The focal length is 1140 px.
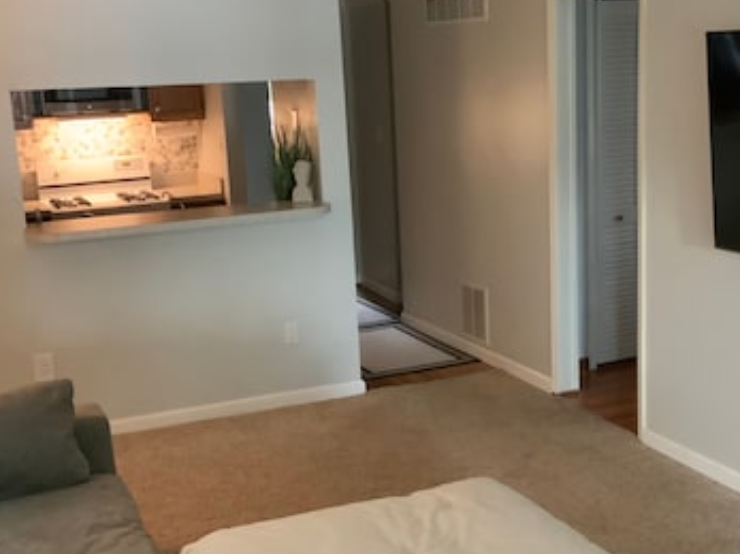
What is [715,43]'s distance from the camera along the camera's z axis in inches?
159

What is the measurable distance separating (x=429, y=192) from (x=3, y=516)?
4.03 metres

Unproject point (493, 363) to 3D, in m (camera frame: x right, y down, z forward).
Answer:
(0.69, 0.48, 6.32)

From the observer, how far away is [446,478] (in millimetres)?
4761

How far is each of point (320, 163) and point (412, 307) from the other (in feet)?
6.31

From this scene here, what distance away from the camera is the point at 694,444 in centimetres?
470

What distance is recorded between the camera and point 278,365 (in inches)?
227

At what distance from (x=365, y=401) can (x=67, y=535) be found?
2.76 metres

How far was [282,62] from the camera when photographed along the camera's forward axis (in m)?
5.48

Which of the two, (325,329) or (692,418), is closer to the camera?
(692,418)

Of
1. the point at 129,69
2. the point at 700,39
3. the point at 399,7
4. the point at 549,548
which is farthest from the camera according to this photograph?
the point at 399,7

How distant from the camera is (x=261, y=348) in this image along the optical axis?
5.71 metres

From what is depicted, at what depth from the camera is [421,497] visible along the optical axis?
131 inches

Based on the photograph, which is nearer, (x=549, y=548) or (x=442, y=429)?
(x=549, y=548)

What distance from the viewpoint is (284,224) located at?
5.66 meters

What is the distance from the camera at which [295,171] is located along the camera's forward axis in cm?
572

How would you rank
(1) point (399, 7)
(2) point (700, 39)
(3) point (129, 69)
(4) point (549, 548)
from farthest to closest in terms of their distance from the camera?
(1) point (399, 7) → (3) point (129, 69) → (2) point (700, 39) → (4) point (549, 548)

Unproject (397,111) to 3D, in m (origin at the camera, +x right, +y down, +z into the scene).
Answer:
(0.18, -1.04, 7.20)

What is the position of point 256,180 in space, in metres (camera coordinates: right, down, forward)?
(-0.64, -0.56, 6.57)

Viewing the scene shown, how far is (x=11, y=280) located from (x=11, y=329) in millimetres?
222

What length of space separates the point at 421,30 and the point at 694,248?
275 cm

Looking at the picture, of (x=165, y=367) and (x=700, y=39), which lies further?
(x=165, y=367)

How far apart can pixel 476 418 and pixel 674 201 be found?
150 centimetres
